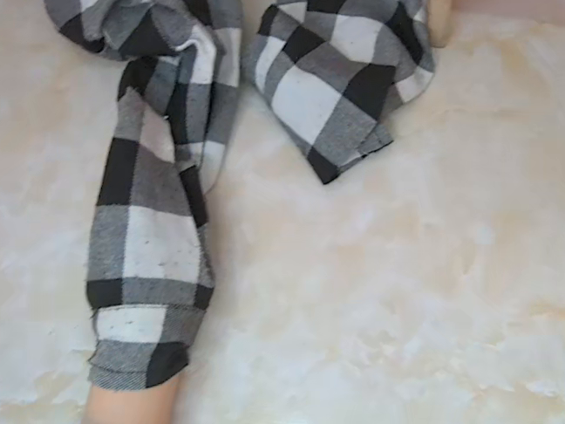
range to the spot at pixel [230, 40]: 41.2 centimeters
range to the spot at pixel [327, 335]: 37.4 centimeters
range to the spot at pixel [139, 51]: 41.1 centimeters
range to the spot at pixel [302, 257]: 39.2 centimeters
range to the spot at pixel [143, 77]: 40.8 centimeters
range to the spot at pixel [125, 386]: 34.3 centimeters
